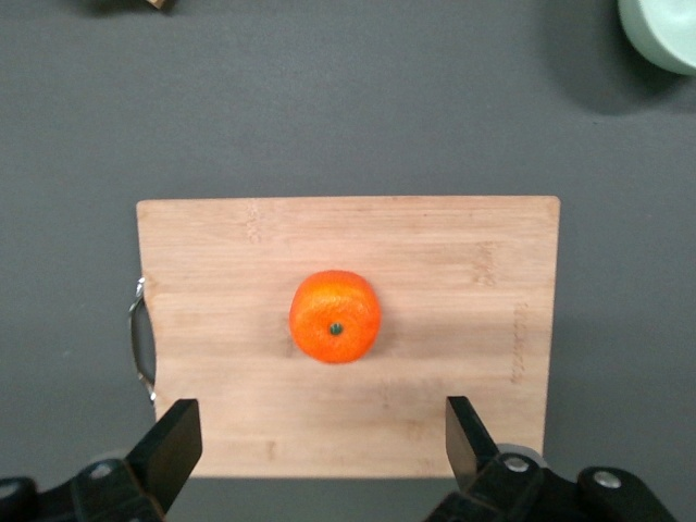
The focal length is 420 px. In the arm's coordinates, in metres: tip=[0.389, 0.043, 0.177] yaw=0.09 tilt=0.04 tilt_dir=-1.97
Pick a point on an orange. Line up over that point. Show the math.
Orange: at (334, 310)
Spot straight below the gripper: (339, 334)
Gap right in the picture ~ -0.004 m
Gap up in the picture ~ 0.016 m
Picture right, in the arm's axes = (cos(yaw), sin(yaw)) = (cos(0.09), sin(0.09)) = (0.996, 0.090)
Picture up, in the arm's axes = (-sin(yaw), cos(yaw)) = (-0.090, 0.996)
Move = gap right * picture right + gap up * picture up = -0.004 * (0.996, 0.090) + 0.016 * (-0.090, 0.996) = (-0.005, 0.016) m
New position = tip + move = (0.389, 0.043) + (-0.005, 0.016) = (0.384, 0.059) m
Length of the move = sqrt((-0.005)**2 + 0.016**2) = 0.017 m
Lined up before moving (within 0.02 m)? 0.017 < 0.02, so yes
